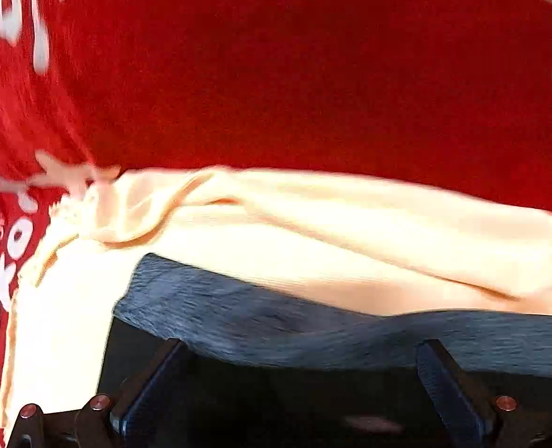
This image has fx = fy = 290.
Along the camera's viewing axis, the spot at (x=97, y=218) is 6.8 in out.
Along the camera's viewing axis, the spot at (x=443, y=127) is 4.0 in out.
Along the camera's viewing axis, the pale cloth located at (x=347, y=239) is 5.2 in out.
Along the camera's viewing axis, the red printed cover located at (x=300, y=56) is 3.8 in out.
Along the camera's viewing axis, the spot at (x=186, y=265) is 5.8 in out.
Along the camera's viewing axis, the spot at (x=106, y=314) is 6.3 in out.
